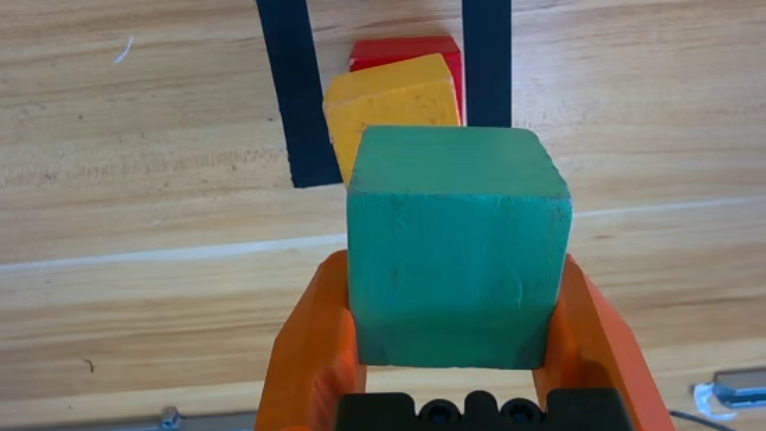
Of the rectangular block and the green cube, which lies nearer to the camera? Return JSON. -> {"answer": "green cube"}
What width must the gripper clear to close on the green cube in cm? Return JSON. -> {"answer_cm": 4.0}
